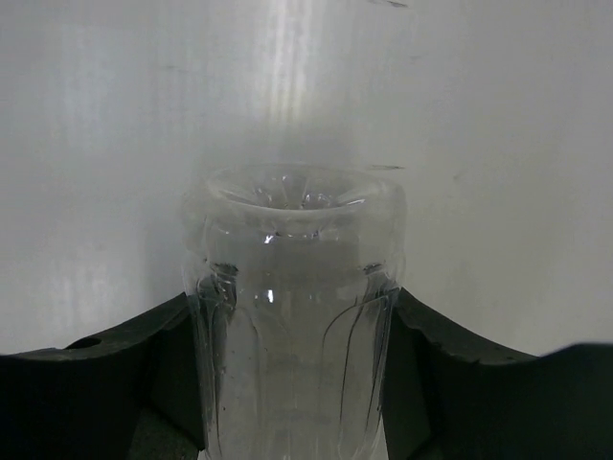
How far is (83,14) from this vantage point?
0.134 metres

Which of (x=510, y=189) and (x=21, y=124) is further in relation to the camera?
(x=510, y=189)

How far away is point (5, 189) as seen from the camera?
0.144m

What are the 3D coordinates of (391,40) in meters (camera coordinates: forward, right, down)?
(0.147, 0.030, -0.073)

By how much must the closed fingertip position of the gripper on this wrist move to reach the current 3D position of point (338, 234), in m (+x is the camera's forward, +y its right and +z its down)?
(0.001, 0.015, -0.016)

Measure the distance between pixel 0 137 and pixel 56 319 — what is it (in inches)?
2.97

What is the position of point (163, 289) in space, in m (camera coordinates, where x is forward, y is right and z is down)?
(0.159, -0.065, 0.027)

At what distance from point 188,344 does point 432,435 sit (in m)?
0.059

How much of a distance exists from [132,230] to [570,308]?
0.205 metres

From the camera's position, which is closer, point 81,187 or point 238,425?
point 238,425

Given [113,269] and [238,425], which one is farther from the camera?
[113,269]

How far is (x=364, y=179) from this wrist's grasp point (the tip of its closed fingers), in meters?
0.048

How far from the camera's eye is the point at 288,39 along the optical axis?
143mm

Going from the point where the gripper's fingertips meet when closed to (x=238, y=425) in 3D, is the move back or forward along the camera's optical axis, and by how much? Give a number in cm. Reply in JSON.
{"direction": "back", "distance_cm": 2.4}

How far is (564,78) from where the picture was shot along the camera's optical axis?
6.19 inches

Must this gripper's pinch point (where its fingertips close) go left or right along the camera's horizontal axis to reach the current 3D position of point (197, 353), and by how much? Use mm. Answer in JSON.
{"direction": "left", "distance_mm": 26}

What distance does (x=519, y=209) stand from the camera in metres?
0.168

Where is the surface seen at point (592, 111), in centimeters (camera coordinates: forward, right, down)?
(16.2, 12.1, -5.0)

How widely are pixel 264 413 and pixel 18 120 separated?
0.460 feet

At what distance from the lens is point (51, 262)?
0.152 metres

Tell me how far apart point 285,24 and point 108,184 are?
93 mm

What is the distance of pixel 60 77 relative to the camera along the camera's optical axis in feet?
0.452

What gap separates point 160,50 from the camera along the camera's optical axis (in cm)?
13.9

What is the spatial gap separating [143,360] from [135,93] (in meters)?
0.111

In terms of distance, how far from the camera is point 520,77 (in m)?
0.155
